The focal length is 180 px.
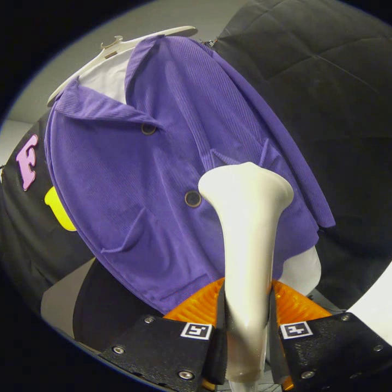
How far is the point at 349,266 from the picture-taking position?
2.080ft

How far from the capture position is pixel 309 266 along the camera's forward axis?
0.814ft

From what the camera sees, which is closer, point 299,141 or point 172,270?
point 172,270

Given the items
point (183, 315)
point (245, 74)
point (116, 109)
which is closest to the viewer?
point (183, 315)

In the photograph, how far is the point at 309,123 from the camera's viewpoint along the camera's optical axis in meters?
0.540

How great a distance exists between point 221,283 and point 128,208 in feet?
0.574

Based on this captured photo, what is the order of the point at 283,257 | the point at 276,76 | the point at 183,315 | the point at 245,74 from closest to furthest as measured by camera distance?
the point at 183,315, the point at 283,257, the point at 276,76, the point at 245,74

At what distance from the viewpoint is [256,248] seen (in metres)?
0.111

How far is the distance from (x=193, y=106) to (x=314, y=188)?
0.223 m

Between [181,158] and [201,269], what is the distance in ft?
0.578

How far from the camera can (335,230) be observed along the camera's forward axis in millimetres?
657

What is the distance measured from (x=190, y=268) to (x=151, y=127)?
9.21 inches

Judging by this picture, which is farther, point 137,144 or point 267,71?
point 267,71

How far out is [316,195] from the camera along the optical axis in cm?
22.6

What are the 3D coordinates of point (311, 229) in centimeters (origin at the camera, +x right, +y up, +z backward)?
(18.1, -6.3, -23.6)

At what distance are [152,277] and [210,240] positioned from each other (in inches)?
5.22

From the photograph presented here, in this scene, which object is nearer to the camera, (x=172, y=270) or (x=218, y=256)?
(x=218, y=256)

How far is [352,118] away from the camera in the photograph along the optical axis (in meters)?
0.357

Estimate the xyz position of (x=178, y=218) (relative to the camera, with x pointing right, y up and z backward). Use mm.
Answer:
(-22, -32, -223)

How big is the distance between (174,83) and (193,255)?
0.275 meters

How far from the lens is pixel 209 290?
0.116 metres

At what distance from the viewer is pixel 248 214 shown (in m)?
0.120

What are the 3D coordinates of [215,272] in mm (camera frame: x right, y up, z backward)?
(21, -122, -227)
